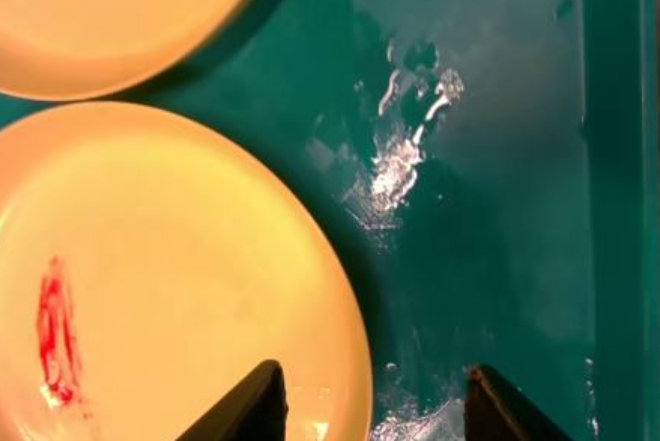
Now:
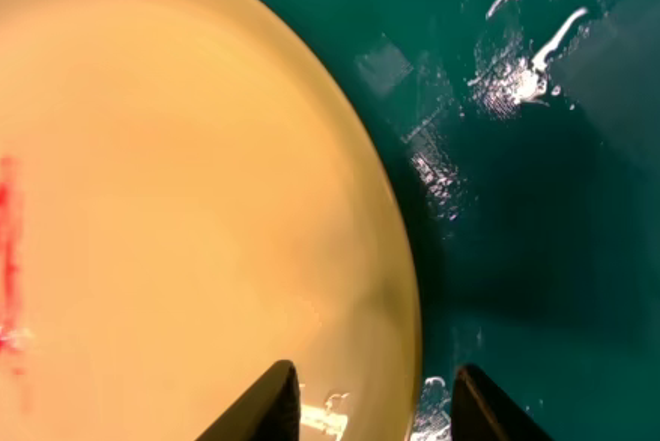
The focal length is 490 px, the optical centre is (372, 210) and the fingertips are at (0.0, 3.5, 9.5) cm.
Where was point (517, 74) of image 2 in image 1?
[406, 150]
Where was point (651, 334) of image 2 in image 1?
[523, 309]
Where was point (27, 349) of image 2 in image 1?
[91, 398]
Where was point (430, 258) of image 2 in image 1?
[371, 282]
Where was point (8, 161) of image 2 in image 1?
[56, 261]
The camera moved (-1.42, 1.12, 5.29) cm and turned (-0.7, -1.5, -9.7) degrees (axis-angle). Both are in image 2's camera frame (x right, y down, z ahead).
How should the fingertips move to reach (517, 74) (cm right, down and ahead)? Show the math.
In image 1: (406, 150)
Lens distortion: small
Without the rotation = (406, 150) rotated by (0.7, 1.5, 9.7) degrees = (429, 151)
Parallax in x = 429 - 517 = -88 px
Pixels from centre = 429 - 372 = 57 px
Depth = (focal length * move right - pixels from centre * move ahead) / parallax = (490 * (-1.42) - 57 * 5.29) / (-88) = (-695.8 - 301.53) / (-88) = -997.33 / (-88) = 11.3 cm
Right of the camera = (x - centre x) * depth / focal length = (517 - 372) * 11.3 / 490 = 3.3 cm
Down from the camera = (y - centre y) * depth / focal length = (74 - 210) * 11.3 / 490 = -3.1 cm
From the fingertips = (right, down, depth) - fingertips = (3.3, -3.1, 11.3) - (0.0, 3.5, 9.5) = (3.3, -6.6, 1.8) cm
Between the fingers? no
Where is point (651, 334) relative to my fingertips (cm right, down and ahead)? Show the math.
In image 1: (523, 309)
Lens distortion: small
Without the rotation = (523, 309) rotated by (0.7, 1.5, 9.7) degrees = (518, 329)
Parallax in x = 518 - 651 = -133 px
Pixels from centre = 518 - 372 = 146 px
Depth = (focal length * move right - pixels from centre * move ahead) / parallax = (490 * (-1.42) - 146 * 5.29) / (-133) = (-695.8 - 772.34) / (-133) = -1468.14 / (-133) = 11.0 cm
Right of the camera = (x - centre x) * depth / focal length = (651 - 372) * 11.0 / 490 = 6.3 cm
Down from the camera = (y - centre y) * depth / focal length = (334 - 210) * 11.0 / 490 = 2.8 cm
From the fingertips = (right, down, depth) - fingertips = (6.3, 2.8, 11.0) - (0.0, 3.5, 9.5) = (6.3, -0.7, 1.5) cm
Between the fingers? no
